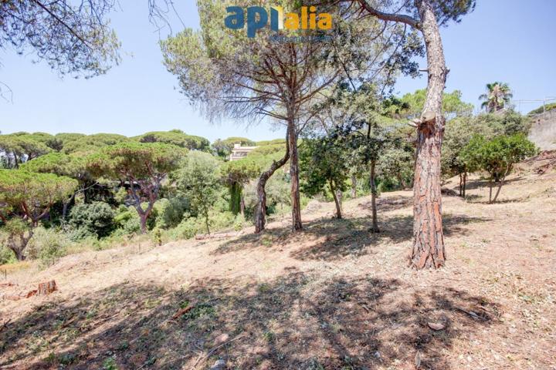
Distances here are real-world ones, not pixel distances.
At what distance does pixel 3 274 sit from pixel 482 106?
34.8m

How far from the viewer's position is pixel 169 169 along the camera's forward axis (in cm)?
1719

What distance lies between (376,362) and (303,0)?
6012 mm

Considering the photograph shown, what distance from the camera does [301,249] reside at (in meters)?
6.11

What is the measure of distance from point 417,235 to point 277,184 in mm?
14100

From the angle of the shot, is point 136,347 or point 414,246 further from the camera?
point 414,246

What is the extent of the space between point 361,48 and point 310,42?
1.24 metres

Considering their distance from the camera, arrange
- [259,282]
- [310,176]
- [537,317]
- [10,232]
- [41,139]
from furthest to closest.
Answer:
[41,139] > [10,232] > [310,176] > [259,282] > [537,317]

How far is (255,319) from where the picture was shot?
3221 millimetres

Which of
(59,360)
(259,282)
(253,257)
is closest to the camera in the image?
(59,360)

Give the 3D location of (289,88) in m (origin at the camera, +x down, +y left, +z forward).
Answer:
(-2.84, -0.35, 7.32)

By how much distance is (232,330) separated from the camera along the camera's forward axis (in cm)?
304

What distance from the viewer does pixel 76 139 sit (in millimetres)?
29031

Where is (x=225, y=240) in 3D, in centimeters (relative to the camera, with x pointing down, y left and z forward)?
(199, 188, 886)

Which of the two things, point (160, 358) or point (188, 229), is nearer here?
point (160, 358)

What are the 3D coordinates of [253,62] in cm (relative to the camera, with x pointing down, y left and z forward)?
(-306, 60, 620)

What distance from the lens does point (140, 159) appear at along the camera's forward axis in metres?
16.0

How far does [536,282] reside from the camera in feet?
9.60

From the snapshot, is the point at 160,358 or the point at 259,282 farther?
the point at 259,282

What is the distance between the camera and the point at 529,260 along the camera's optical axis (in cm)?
344

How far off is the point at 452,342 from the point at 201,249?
708 cm

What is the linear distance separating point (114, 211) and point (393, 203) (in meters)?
18.8

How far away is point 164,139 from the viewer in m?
33.4
